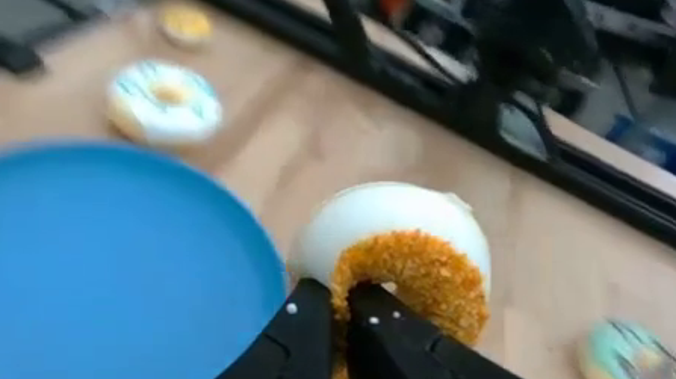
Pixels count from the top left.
What's the grasp width for the cream-iced donut at (x=167, y=107)? 7.9 cm
What is the depth value of the cream-iced donut at (x=167, y=107)? 35.2 cm
